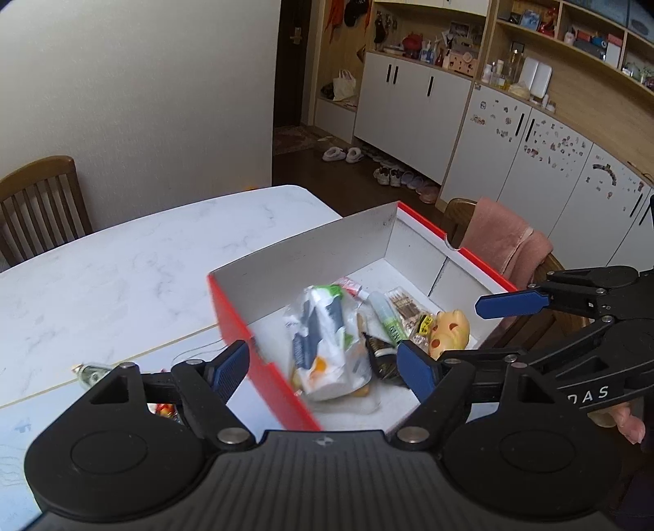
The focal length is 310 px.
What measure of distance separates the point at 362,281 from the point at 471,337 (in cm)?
17.7

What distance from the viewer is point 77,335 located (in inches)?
12.39

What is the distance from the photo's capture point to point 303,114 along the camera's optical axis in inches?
115.06

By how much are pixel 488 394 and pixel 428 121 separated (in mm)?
2177

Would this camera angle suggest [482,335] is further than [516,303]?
Yes

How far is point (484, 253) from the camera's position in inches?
24.32

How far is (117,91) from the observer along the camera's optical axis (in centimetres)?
74.8

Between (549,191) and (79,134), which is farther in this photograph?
(549,191)

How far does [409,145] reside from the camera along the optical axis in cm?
207.9

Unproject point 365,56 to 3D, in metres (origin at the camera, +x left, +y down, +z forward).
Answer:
(-0.337, -1.758, 2.025)

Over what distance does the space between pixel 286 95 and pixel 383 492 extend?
10.610 feet

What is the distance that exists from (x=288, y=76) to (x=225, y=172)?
197.5 centimetres

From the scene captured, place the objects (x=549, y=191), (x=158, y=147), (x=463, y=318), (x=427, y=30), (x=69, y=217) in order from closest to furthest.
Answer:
(x=463, y=318) < (x=69, y=217) < (x=158, y=147) < (x=549, y=191) < (x=427, y=30)

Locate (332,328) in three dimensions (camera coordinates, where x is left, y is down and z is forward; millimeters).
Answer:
(-8, 52, 282)

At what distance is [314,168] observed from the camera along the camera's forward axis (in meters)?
2.369

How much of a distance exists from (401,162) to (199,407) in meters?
2.564

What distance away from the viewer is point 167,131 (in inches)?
38.59

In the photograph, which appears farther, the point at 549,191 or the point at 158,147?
the point at 549,191

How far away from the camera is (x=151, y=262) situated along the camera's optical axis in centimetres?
42.8

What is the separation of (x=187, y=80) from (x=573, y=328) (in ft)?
4.451

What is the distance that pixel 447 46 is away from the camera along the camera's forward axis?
5.545 ft

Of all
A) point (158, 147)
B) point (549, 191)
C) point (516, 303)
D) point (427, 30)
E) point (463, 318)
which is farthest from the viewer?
point (427, 30)

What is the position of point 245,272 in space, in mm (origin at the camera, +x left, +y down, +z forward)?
(82, 0, 313)
